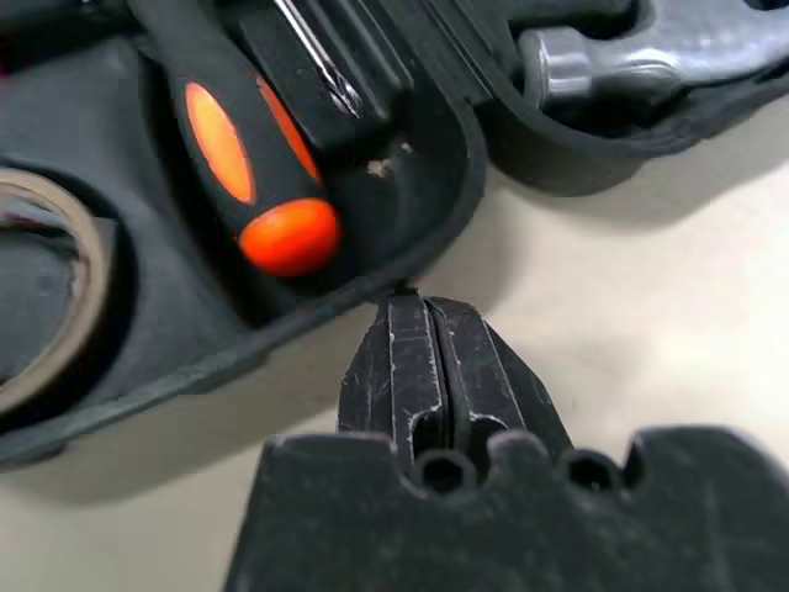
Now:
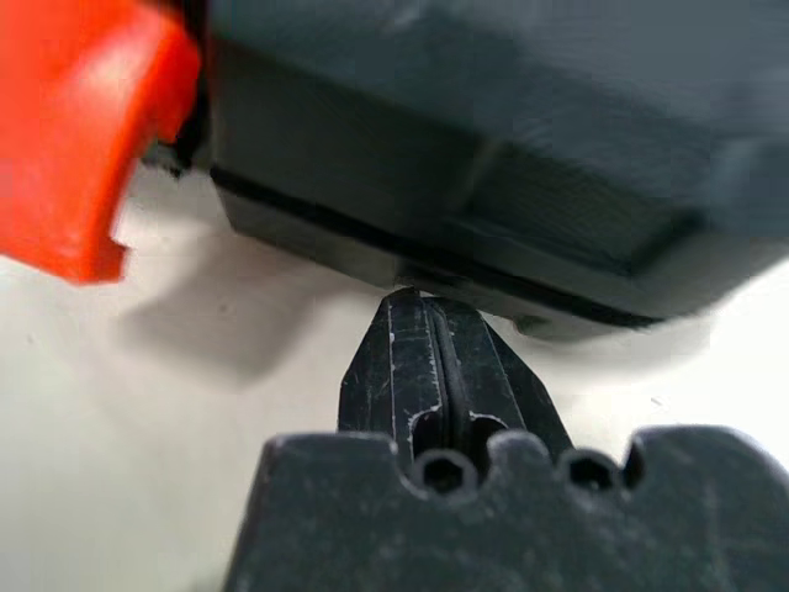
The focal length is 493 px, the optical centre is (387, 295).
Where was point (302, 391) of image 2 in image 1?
hidden
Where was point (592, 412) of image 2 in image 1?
hidden
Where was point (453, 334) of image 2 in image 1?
on the gripper
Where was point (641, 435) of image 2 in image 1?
on the gripper
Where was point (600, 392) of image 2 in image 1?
hidden
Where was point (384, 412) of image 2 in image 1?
on the gripper
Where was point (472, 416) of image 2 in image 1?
on the gripper
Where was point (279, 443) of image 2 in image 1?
on the gripper
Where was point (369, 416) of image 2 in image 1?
on the gripper
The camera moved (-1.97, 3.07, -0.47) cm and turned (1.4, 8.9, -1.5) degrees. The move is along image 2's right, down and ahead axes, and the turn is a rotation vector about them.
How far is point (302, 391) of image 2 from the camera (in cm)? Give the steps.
In image 1: hidden, so can't triangulate
Depth by eye ≈ 10.0 cm
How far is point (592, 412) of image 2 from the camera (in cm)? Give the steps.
In image 1: hidden, so can't triangulate
Depth by eye ≈ 10.5 cm
